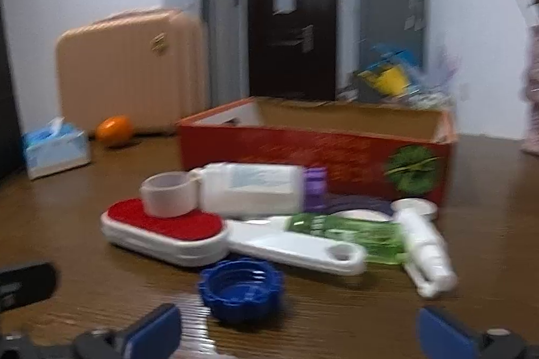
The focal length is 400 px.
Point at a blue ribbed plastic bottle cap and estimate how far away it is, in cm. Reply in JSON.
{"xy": [241, 293], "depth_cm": 23.7}
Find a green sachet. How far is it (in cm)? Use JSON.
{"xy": [349, 237], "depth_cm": 28.5}
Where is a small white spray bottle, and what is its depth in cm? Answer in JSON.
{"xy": [426, 252], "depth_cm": 26.7}
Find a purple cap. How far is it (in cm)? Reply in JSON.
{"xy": [316, 188], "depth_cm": 32.2}
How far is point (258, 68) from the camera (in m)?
4.594
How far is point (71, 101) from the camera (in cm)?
66.1
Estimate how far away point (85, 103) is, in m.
0.662
